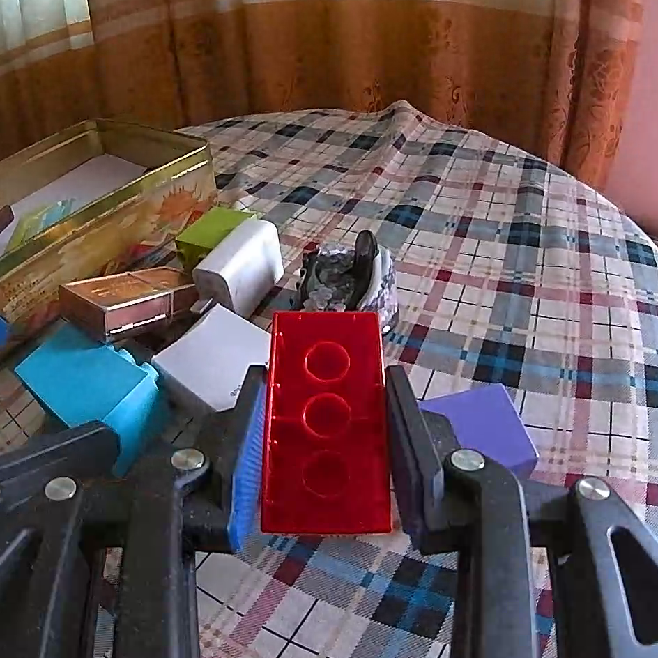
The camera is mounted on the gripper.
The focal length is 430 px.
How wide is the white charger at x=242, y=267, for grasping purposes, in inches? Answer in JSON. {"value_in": 1.4}
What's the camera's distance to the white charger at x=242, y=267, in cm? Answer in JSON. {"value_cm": 20.1}
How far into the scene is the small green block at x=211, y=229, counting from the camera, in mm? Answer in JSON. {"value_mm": 231}
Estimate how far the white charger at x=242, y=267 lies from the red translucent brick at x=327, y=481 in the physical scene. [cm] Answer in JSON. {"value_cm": 12.1}
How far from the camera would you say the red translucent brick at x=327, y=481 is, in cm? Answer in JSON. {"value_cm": 10.0}
